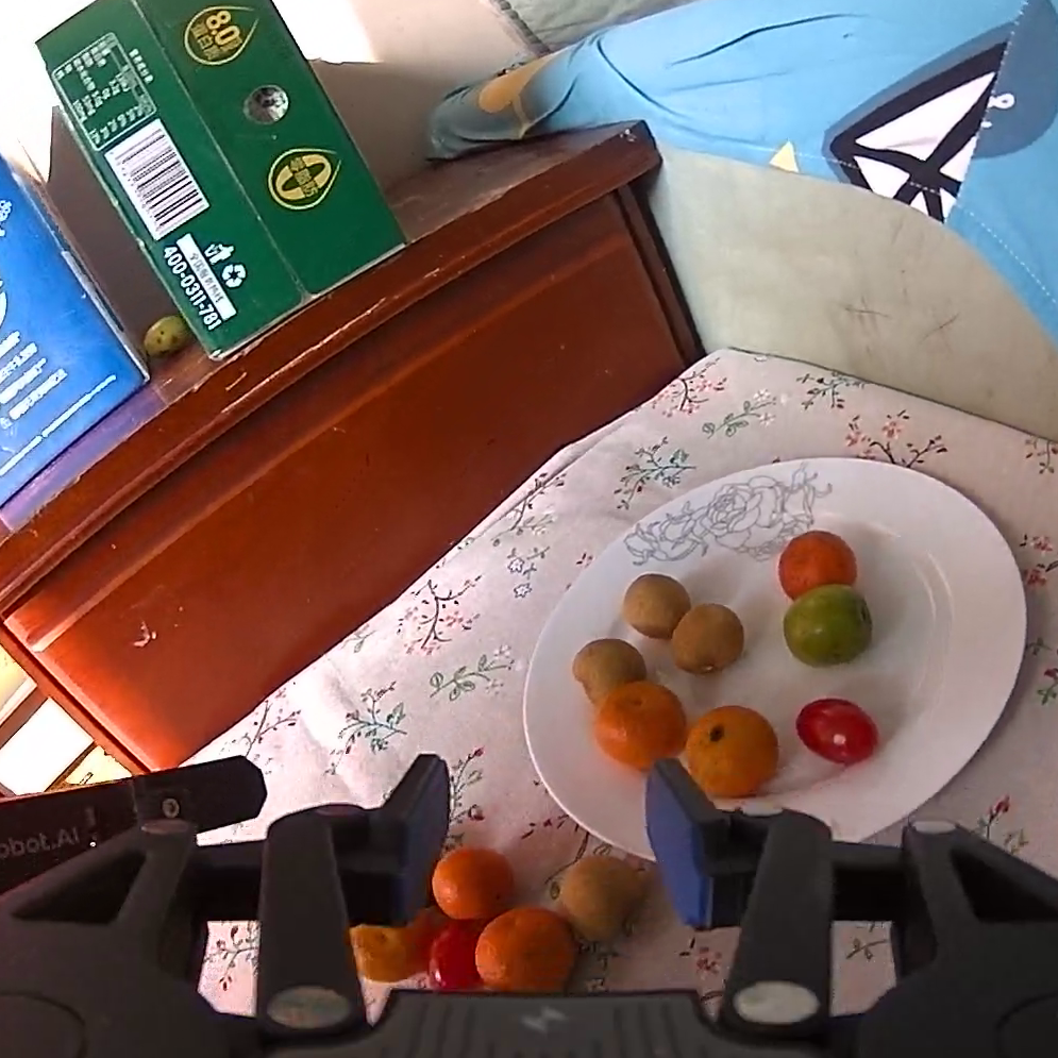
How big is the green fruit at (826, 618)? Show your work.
True size: about 2.8 cm
Opposite edges: (822, 586), (833, 663)
Apparent size = sqrt((833 - 822)^2 + (663 - 586)^2) = 78 px
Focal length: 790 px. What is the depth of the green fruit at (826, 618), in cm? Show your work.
Depth = focal length * true size / apparent size = 790 * 2.8 / 78 = 28.4 cm
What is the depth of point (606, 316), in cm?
46.1
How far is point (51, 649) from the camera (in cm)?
38.1
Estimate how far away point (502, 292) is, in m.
0.423
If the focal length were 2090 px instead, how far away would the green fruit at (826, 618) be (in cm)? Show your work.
Depth = focal length * true size / apparent size = 2090 * 2.8 / 78 = 75.0 cm
